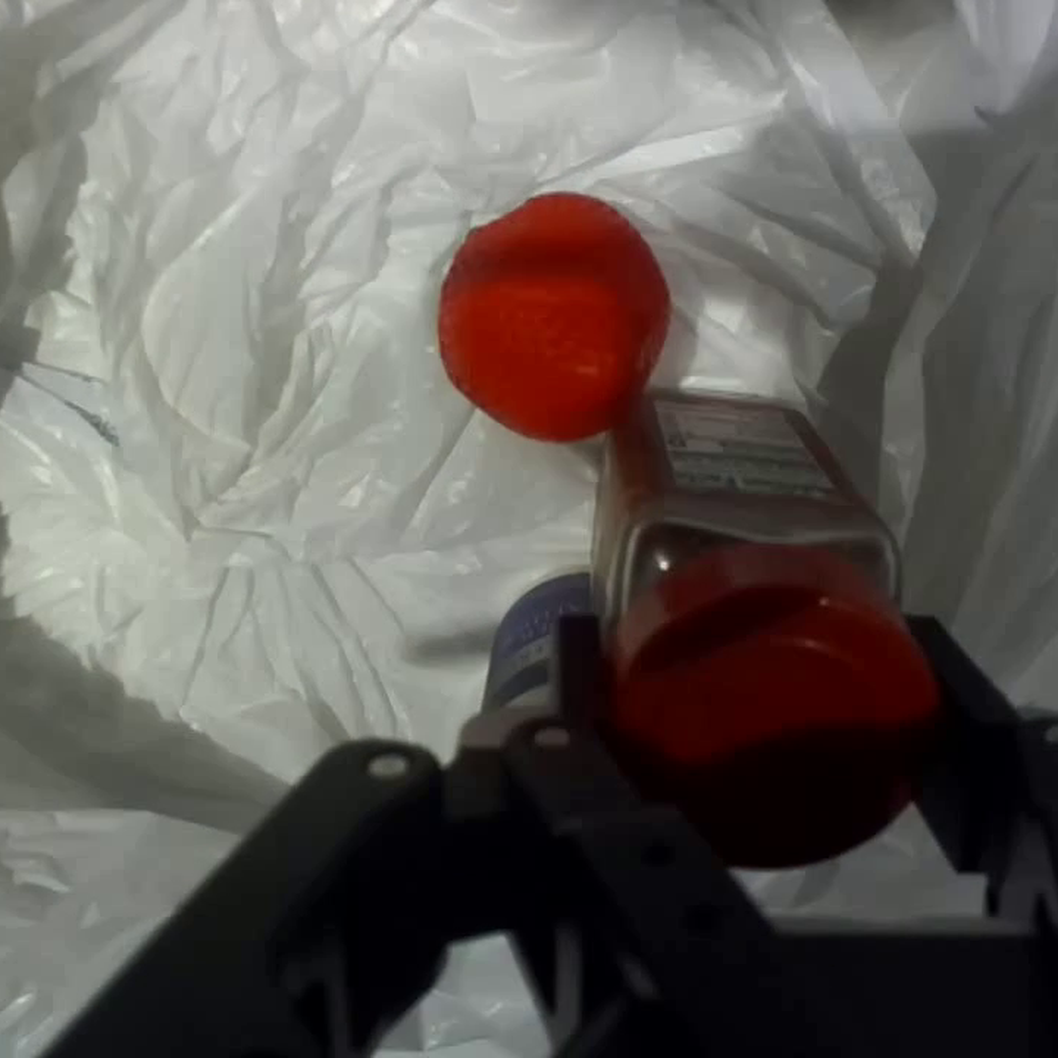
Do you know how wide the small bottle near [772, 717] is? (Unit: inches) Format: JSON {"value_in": 1.5}
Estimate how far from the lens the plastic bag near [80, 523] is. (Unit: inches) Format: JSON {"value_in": 9.4}
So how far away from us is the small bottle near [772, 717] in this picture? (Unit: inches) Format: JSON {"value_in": 5.3}
